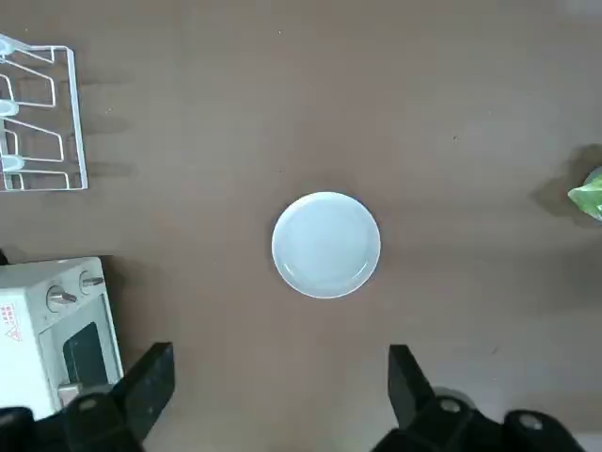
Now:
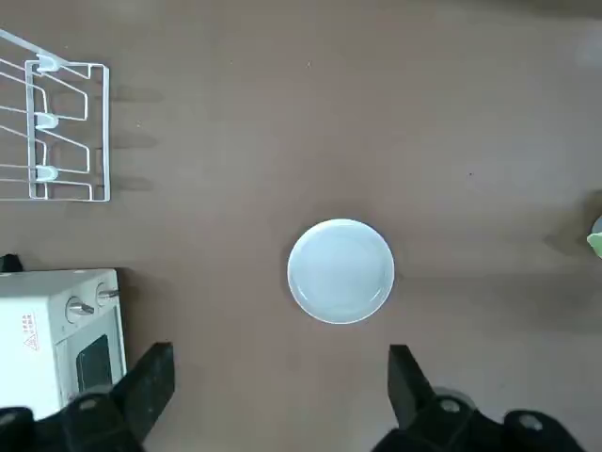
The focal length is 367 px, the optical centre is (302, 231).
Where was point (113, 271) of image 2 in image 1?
[97, 259]
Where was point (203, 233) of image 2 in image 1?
[185, 215]
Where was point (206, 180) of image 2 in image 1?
[183, 161]
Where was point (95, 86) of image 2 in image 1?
[60, 70]
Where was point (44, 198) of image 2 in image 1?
[20, 189]
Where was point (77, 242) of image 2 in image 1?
[59, 232]
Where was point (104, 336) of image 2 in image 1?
[93, 324]
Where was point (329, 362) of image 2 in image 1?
[321, 336]
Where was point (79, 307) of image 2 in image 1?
[60, 296]
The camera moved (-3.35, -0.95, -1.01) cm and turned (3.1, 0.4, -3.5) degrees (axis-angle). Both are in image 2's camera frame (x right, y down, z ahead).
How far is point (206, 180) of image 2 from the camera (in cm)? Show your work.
Match in image 1: (183, 161)
Lens distortion: small
Without the rotation = (183, 161) rotated by (-3.1, -0.4, 3.5) degrees = (185, 174)
Parallax in x = 185 − 206 = -21 px
Pixels from centre = 185 − 302 = -117 px
Depth = (focal length × move right − pixels from centre × move ahead) ÷ parallax = (367 × (-3.35) − (-117) × (-1.01)) ÷ (-21) = (-1229.45 − 118.17) ÷ (-21) = -1347.62 ÷ (-21) = 64.2 cm
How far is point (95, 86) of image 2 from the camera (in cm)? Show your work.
Match in image 1: (60, 70)
Lens distortion: small
Without the rotation = (60, 70) rotated by (-3.1, -0.4, 3.5) degrees = (71, 78)
Parallax in x = 71 − 95 = -24 px
Pixels from centre = 71 − 302 = -231 px
Depth = (focal length × move right − pixels from centre × move ahead) ÷ parallax = (367 × (-3.35) − (-231) × (-1.01)) ÷ (-24) = (-1229.45 − 233.31) ÷ (-24) = -1462.76 ÷ (-24) = 60.9 cm
